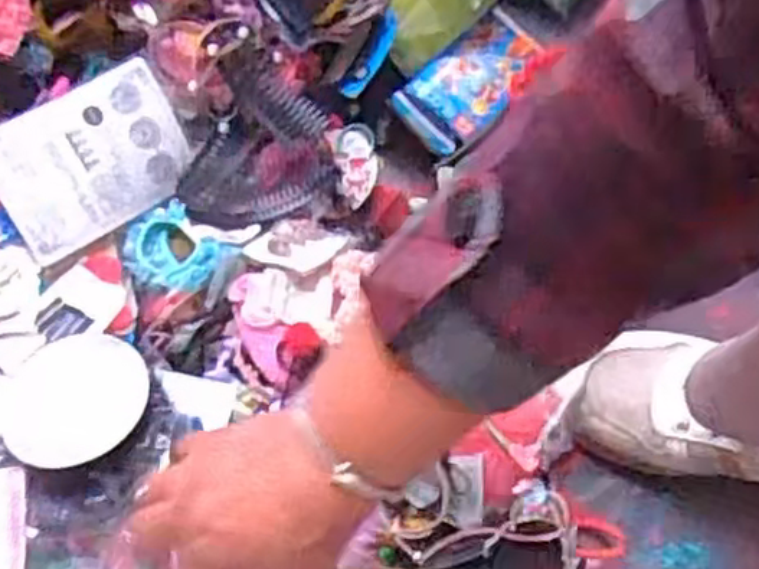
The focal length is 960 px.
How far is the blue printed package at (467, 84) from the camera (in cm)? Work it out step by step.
Opposite edges: (413, 135), (528, 31)
Actual span ≈ 11.0 cm
Span in pixels = √((528 - 413)² + (135 - 31)²) = 155 px
Distance = focal length · actual span / span in pixels = 960 · 11.0 / 155 = 68.1 cm
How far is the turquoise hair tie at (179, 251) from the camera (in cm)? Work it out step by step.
Opposite edges: (134, 288), (218, 235)
Actual span ≈ 6.7 cm
Span in pixels = √((218 - 134)² + (288 - 235)²) = 99 px
Distance = focal length · actual span / span in pixels = 960 · 6.7 / 99 = 65.0 cm
